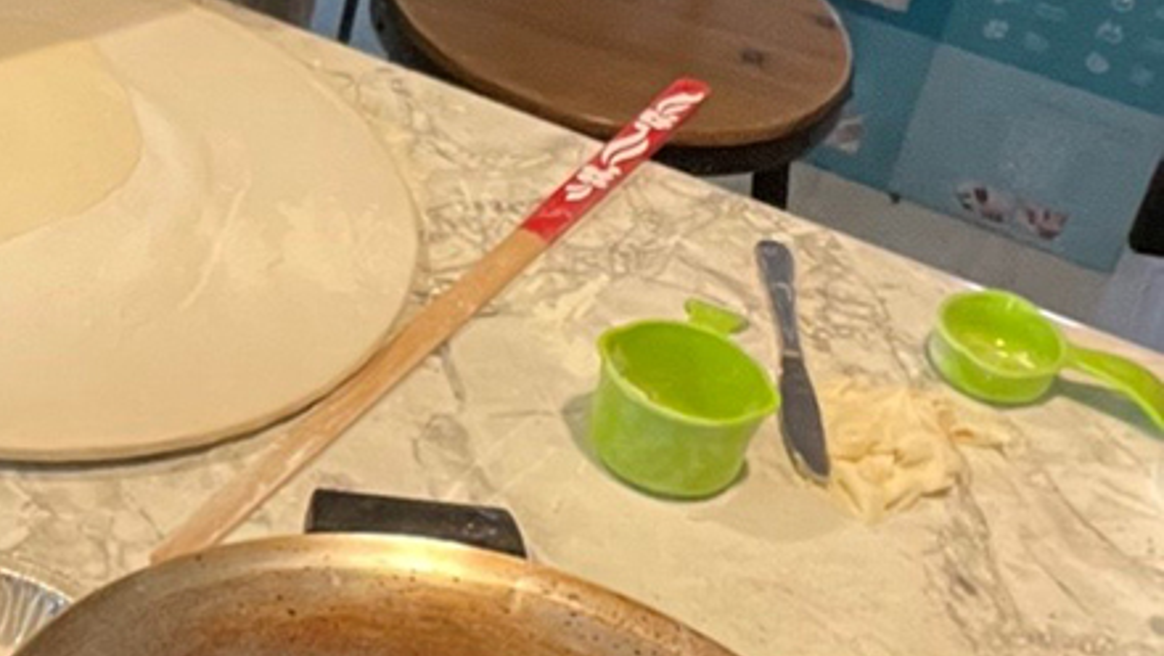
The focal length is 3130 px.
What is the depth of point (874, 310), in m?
1.660
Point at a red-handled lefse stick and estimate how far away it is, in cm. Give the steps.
Location: (437, 318)
Edge pixels: (157, 562), (707, 85)
Apparent size = sqrt((707 - 157)**2 + (562 - 85)**2) = 728 px
Physical size ~ 36.6 cm
Distance = focal length * physical size / apparent size = 3130 * 36.6 / 728 = 157.4 cm
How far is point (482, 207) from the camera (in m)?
1.679
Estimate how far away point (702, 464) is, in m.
1.482
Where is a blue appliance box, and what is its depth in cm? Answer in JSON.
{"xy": [977, 35], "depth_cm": 278.2}
